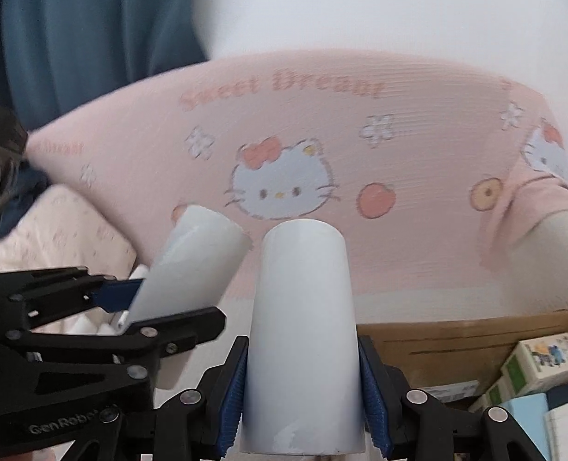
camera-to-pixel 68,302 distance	4 inches
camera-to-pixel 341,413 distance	3 inches
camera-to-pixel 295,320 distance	4 inches
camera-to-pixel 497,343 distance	8 inches
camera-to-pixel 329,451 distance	3 inches
